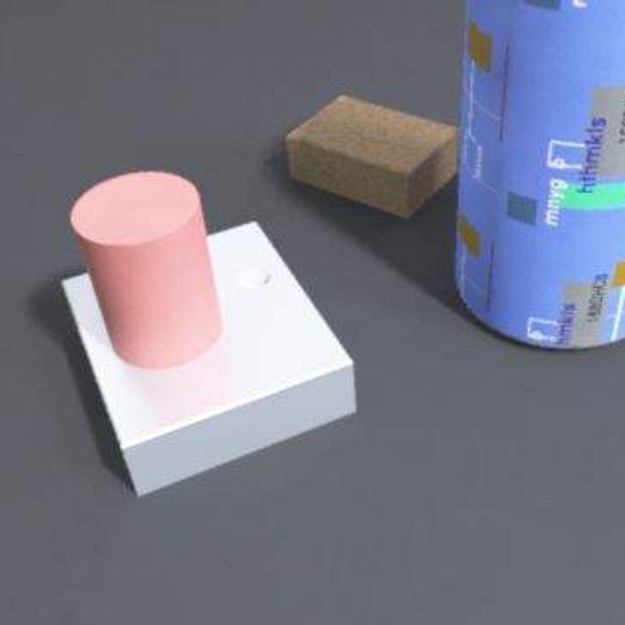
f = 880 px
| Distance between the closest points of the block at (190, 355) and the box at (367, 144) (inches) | 2.0 |
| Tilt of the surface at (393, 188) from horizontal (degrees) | 90 |
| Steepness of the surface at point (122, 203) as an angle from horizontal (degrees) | 0 |
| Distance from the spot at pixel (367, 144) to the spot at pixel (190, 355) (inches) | 4.8 |
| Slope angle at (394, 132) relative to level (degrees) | 0 |
